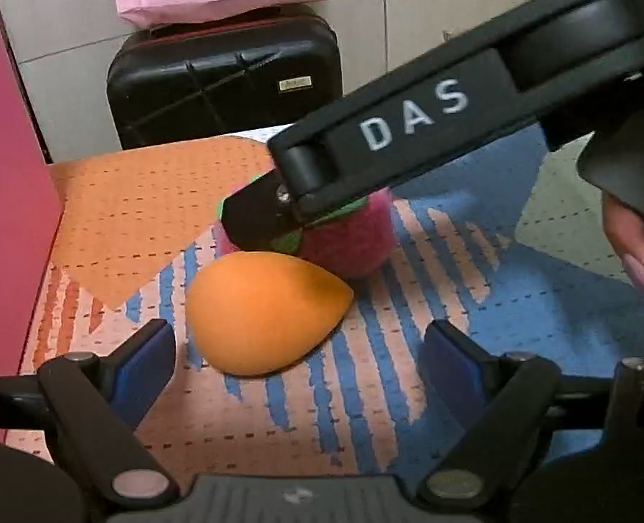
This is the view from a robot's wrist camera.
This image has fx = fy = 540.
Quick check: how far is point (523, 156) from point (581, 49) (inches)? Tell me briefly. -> approx 7.6 inches
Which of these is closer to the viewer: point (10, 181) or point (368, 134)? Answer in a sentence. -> Point (368, 134) is closer.
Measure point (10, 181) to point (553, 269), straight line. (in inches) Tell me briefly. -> 8.8 inches
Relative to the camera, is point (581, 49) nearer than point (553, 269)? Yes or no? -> yes
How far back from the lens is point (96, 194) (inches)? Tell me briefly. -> About 10.2 inches from the camera.
